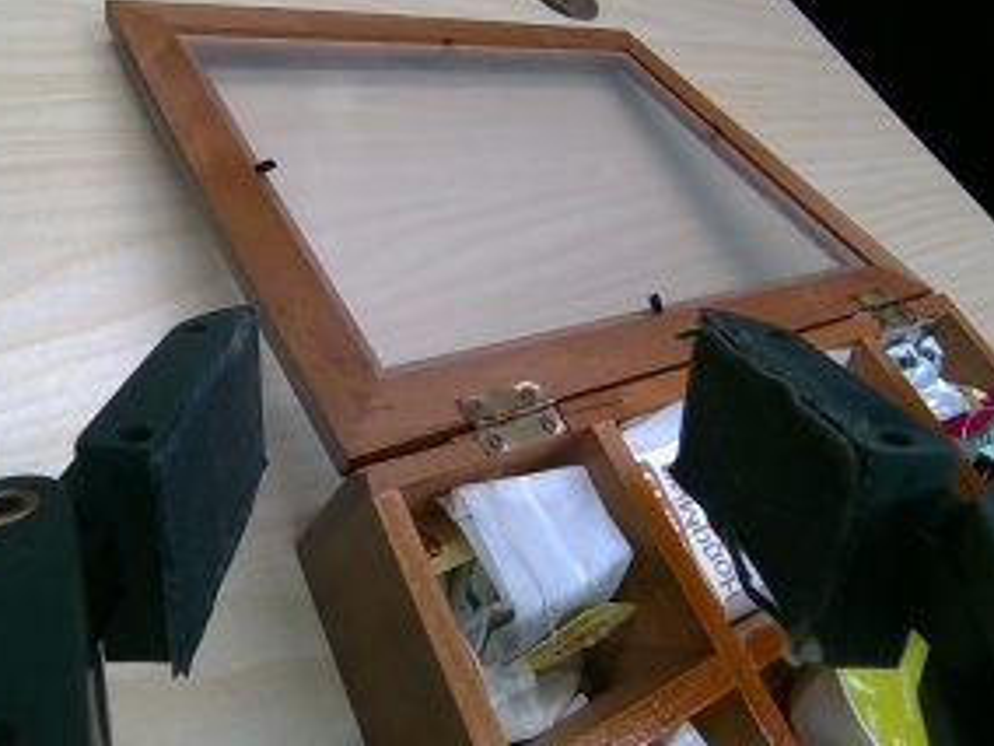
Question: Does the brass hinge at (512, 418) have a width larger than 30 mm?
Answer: No

